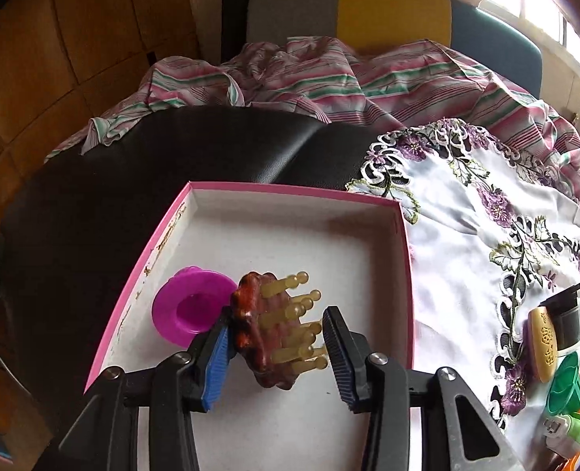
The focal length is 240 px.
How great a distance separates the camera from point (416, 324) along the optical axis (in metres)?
0.151

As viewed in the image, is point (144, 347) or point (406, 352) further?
point (144, 347)

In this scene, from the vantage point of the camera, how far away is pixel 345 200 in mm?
188

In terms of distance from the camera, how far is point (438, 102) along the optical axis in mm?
381

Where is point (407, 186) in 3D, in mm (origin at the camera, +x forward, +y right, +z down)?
(236, 126, -53)

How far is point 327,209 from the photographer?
195 mm

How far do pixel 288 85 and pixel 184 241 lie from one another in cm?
45.0

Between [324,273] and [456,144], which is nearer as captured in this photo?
[324,273]

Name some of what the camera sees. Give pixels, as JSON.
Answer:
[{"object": "green cup", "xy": [565, 382]}]

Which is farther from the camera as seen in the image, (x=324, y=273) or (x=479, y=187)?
(x=479, y=187)

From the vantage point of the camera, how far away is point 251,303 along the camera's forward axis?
97 mm

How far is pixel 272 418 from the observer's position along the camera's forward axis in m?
0.114

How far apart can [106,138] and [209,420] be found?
0.565 m

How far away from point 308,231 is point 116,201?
0.259 metres

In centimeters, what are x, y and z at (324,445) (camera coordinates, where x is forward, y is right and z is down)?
(10.1, 2.2, 12.2)

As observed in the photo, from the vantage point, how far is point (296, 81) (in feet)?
1.540

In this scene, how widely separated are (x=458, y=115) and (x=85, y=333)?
2.211ft

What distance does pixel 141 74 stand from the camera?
2.598 ft
